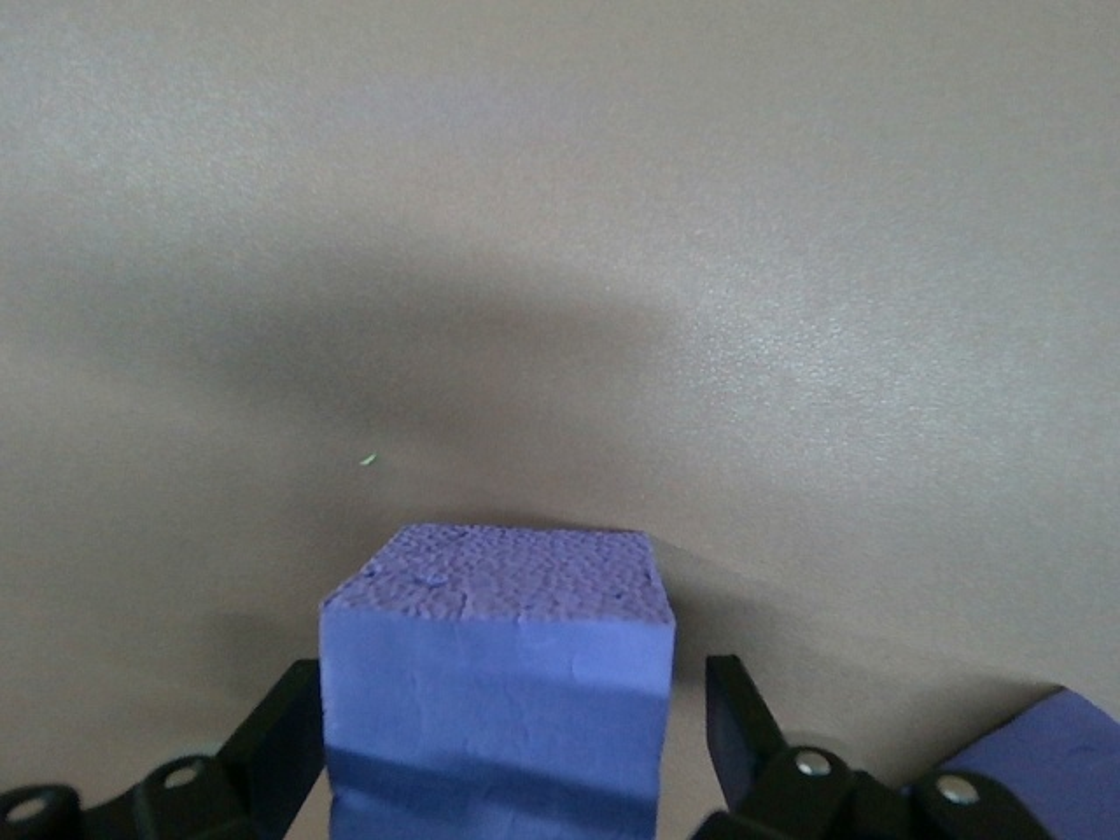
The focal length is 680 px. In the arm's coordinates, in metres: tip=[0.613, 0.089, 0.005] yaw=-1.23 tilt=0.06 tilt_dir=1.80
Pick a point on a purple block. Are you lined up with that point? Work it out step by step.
Purple block: at (499, 657)
Where the gripper would land: (519, 669)
Error right in the picture ≈ 0.003 m
Error up in the picture ≈ 0.027 m
Picture right, in the arm's axes = (cos(yaw), sin(yaw)) = (cos(-1.23), sin(-1.23)) = (0.334, -0.942)
Picture up, in the arm's axes = (-sin(yaw), cos(yaw)) = (0.942, 0.334)
Move = error right · picture right + error up · picture up = 0.003 · (0.334, -0.942) + 0.027 · (0.942, 0.334) = (0.026, 0.006) m
New position = tip + move = (0.613, 0.089) + (0.026, 0.006) = (0.639, 0.095) m
Length of the move = √(0.026² + 0.006²) = 0.027 m
Lined up (within 0.02 m)? 0.027 ≥ 0.02, so no
